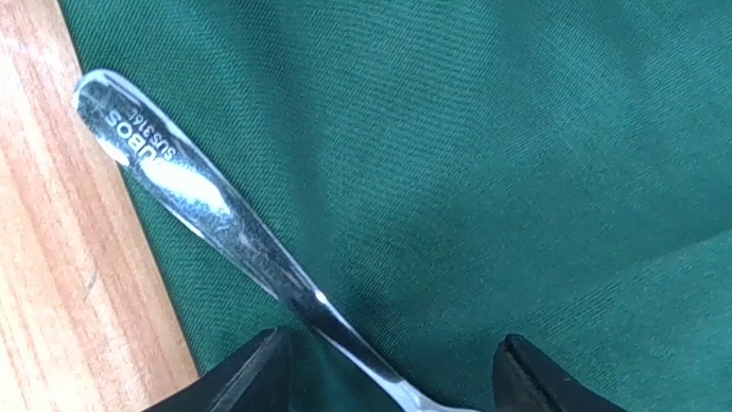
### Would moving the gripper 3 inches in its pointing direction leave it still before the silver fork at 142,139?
no

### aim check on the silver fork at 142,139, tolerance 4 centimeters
no

